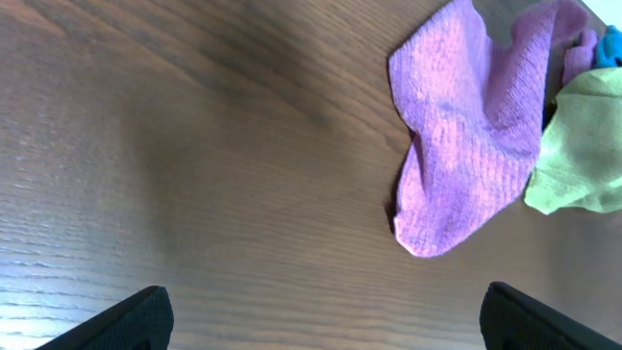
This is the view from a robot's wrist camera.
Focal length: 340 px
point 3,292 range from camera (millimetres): 175
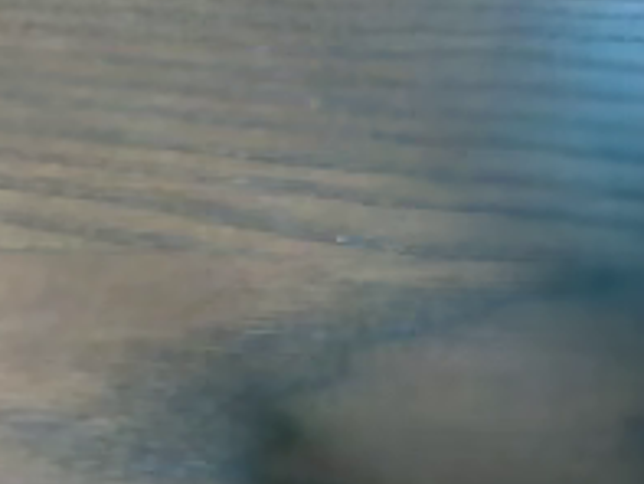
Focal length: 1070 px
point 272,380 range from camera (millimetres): 205
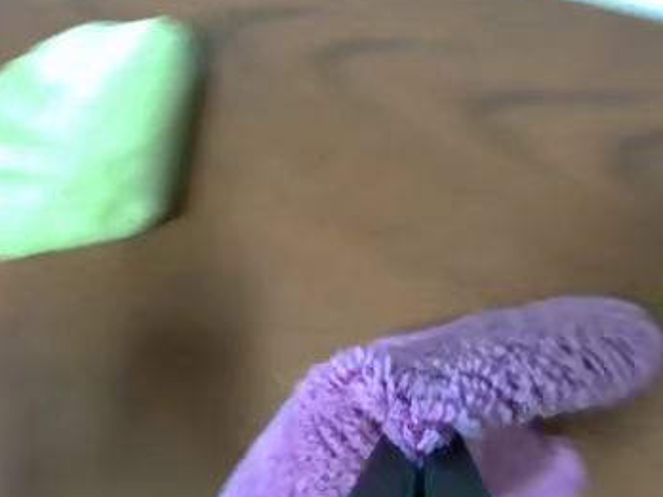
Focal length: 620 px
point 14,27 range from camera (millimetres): 522
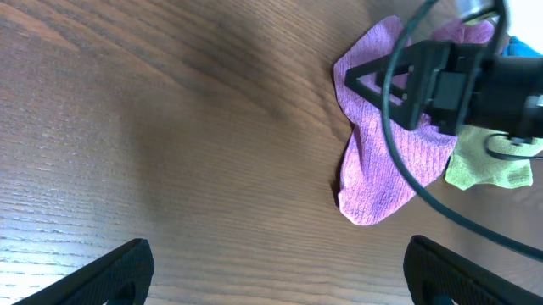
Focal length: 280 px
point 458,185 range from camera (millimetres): 410
